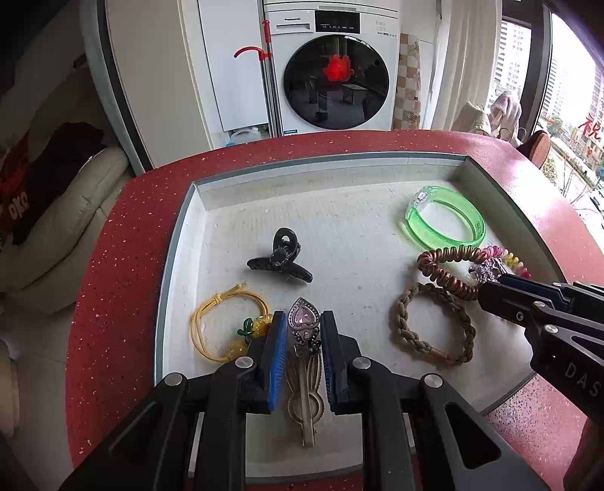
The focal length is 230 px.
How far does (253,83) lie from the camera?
80.6 cm

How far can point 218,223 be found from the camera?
0.195 metres

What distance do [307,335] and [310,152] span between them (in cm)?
23.1

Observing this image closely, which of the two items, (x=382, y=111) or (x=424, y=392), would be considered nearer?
(x=424, y=392)

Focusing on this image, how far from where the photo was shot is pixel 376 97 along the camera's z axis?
89.9 centimetres

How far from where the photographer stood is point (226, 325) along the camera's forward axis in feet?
0.458

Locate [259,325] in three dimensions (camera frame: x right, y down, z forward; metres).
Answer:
(-0.026, 0.038, 0.128)

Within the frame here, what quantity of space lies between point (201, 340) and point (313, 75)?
1.085 meters

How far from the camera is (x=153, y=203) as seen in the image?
0.237m

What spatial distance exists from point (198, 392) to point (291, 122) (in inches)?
44.89

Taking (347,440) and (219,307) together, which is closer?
(347,440)

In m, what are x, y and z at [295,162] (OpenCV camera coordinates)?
(-0.007, -0.083, 0.189)

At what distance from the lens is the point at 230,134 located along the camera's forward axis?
1.006 metres

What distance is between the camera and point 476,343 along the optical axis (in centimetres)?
11.6

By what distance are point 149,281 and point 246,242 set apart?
0.094 m

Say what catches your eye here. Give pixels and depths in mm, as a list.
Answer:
- pink heart-stone charm [303, 315]: 126 mm
- white tray [177, 242]: 146 mm
- beige hair clip [307, 400]: 109 mm

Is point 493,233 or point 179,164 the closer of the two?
point 493,233

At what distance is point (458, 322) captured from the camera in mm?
126
